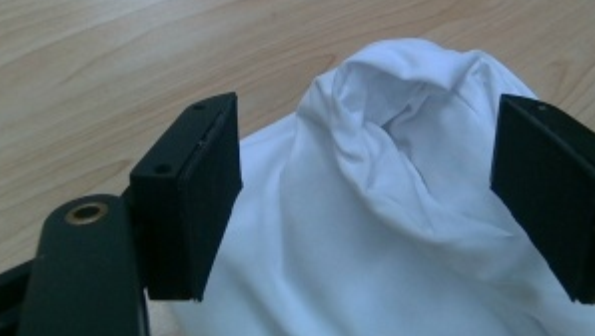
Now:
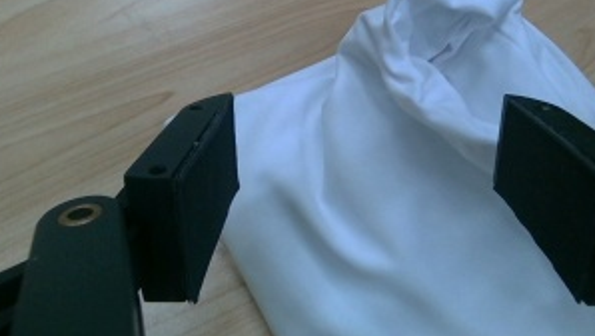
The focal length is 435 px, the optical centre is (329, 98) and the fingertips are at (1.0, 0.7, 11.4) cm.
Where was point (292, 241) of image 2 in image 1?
[252, 329]
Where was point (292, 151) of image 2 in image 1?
[249, 225]
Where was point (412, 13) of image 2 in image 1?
[364, 82]
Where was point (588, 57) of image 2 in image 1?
[562, 91]
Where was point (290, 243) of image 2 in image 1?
[249, 331]
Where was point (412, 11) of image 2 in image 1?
[363, 80]
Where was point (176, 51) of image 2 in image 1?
[135, 113]
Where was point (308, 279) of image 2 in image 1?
out of view
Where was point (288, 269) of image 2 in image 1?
out of view
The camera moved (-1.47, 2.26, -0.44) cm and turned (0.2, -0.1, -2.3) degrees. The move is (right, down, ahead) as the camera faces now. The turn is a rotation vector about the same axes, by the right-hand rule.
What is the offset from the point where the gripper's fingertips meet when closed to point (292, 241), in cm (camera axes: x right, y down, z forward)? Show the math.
Match in image 1: (252, 329)
Lens distortion: small
Without the rotation = (252, 329) rotated by (-0.2, 0.1, 2.3) degrees = (243, 328)
Parallax in y = 328 - 241 = 87 px
Pixels from centre = 328 - 98 = 230 px
Depth = (focal length * move down - pixels from centre * move ahead) / parallax = (435 * 2.26 - 230 * (-0.44)) / 87 = (983.1 - (-101.2)) / 87 = 1084.3 / 87 = 12.5 cm
Right of the camera = (x - centre x) * depth / focal length = (292 - 329) * 12.5 / 435 = -1.1 cm
Down from the camera = (y - centre y) * depth / focal length = (241 - 98) * 12.5 / 435 = 4.1 cm
Offset = (right, down, depth) - fingertips = (-1.1, 4.1, 12.5) - (1.0, 0.7, 11.4) = (-2.1, 3.4, 1.1) cm
Is that point where the fingertips would close? no
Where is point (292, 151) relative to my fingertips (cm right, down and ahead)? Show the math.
Match in image 1: (249, 225)
Lens distortion: small
Without the rotation = (249, 225) rotated by (-0.2, 0.1, 2.3) degrees = (245, 223)
Parallax in y = 223 - 151 = 72 px
Pixels from centre = 223 - 98 = 125 px
Depth = (focal length * move down - pixels from centre * move ahead) / parallax = (435 * 2.26 - 125 * (-0.44)) / 72 = (983.1 - (-55)) / 72 = 1038.1 / 72 = 14.4 cm
Right of the camera = (x - centre x) * depth / focal length = (292 - 329) * 14.4 / 435 = -1.2 cm
Down from the camera = (y - centre y) * depth / focal length = (151 - 98) * 14.4 / 435 = 1.8 cm
Offset = (right, down, depth) - fingertips = (-1.2, 1.8, 14.4) - (1.0, 0.7, 11.4) = (-2.2, 1.1, 3.0) cm
Is that point where the fingertips would close? no
